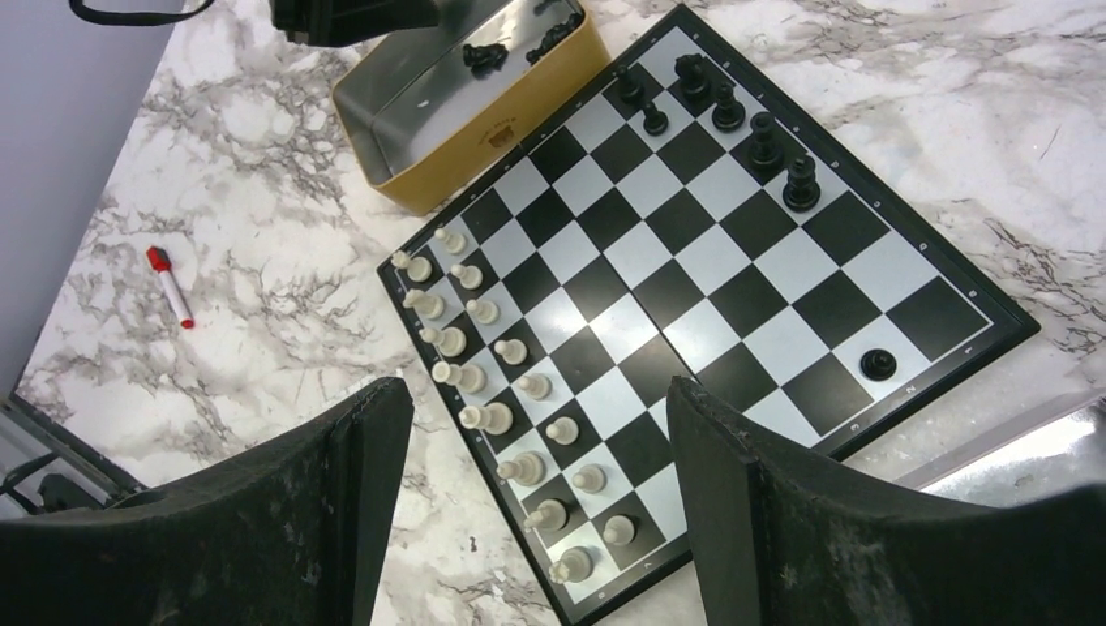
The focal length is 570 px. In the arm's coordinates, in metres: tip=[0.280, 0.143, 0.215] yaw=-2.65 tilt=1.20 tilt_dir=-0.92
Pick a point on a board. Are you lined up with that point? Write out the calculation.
Board: pixel (661, 277)
Where the gripper would land, going straight down: (676, 439)
Error right in the image ~ -0.001 m
Error up in the image ~ 0.094 m
Image right, in the arm's axes = (cos(yaw), sin(yaw)) = (cos(-2.65), sin(-2.65)) = (-0.882, -0.472)
Image up, in the arm's axes = (-sin(yaw), cos(yaw)) = (0.472, -0.882)
Move = error right * image right + error up * image up = -0.001 * (-0.882, -0.472) + 0.094 * (0.472, -0.882) = (0.045, -0.082) m
Goal = tip + move = (0.280, 0.143) + (0.045, -0.082) = (0.325, 0.061) m
Distance to move = sqrt(0.045**2 + (-0.082)**2) = 0.094 m
Lined up (within 0.02 m)? 0.094 >= 0.02, so no
